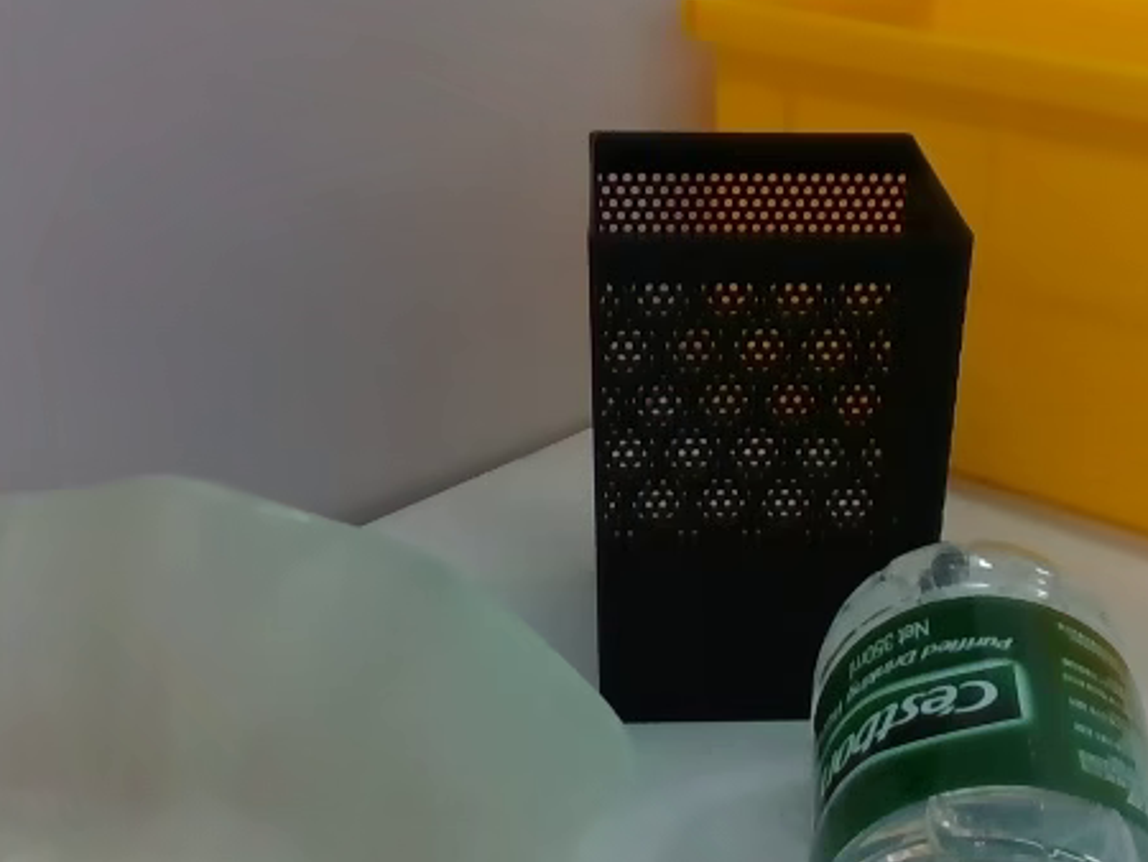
the pen holder width across (inches) ... 2.7
max dimension of the pen holder (inches) ... 5.1
depth at the pen holder (inches) ... 11.9
estimated 3D distance, the pen holder seen at (766,419) to the fruit plate seen at (261,799) (inches) ... 4.7
